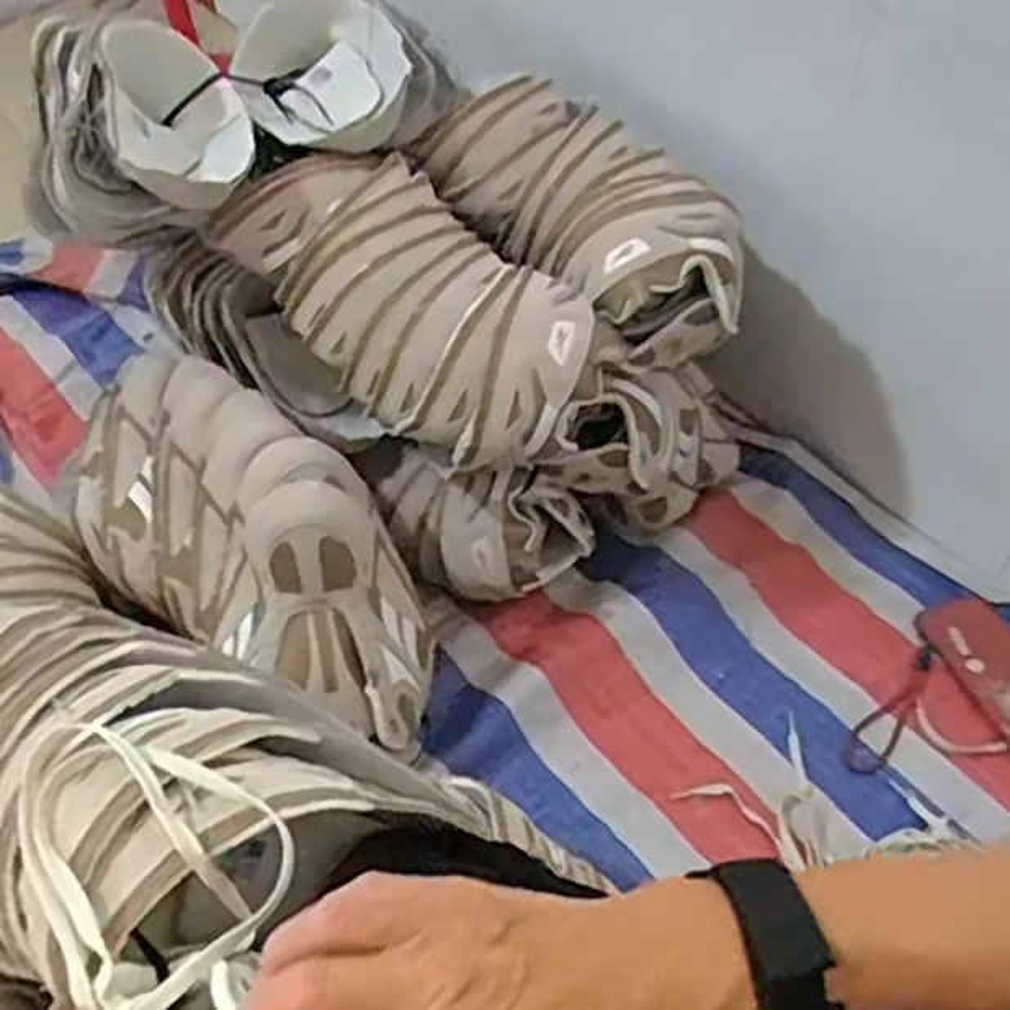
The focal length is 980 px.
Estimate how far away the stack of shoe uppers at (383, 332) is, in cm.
81.5
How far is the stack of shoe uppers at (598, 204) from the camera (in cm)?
86.9
